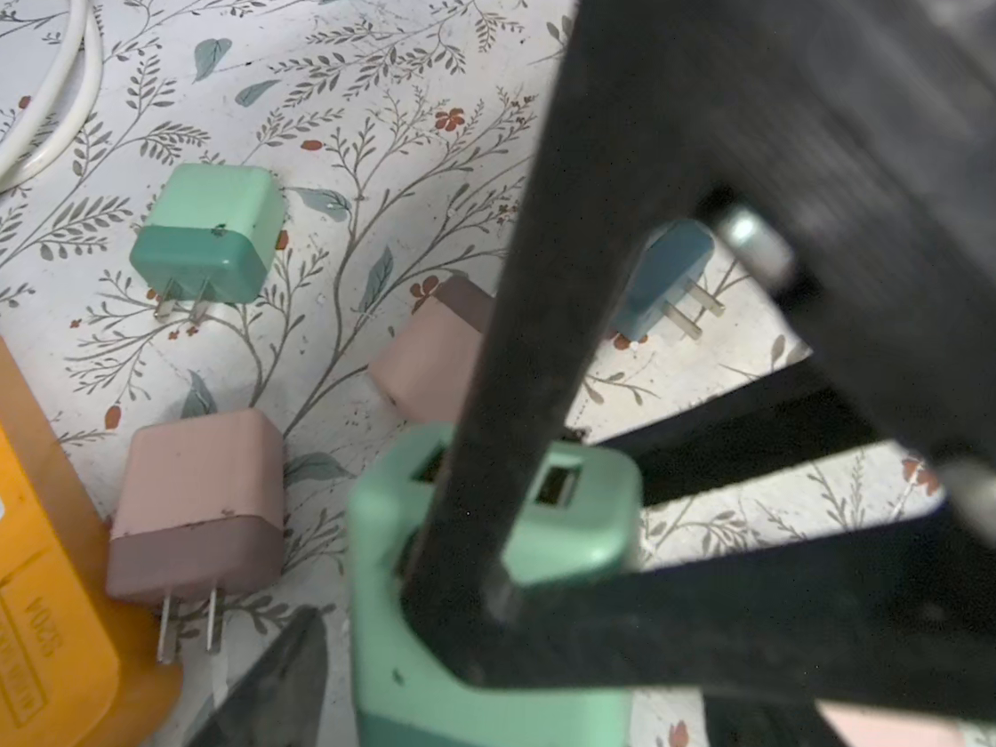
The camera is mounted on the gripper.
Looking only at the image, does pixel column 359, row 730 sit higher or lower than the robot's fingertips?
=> Lower
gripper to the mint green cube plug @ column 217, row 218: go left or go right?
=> Left
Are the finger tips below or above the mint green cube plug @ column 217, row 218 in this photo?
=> Below
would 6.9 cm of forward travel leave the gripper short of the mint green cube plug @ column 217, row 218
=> Yep
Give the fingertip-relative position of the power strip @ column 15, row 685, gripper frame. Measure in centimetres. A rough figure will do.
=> Left by 12 cm, down by 6 cm, forward by 3 cm
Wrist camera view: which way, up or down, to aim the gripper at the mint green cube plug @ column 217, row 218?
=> Up
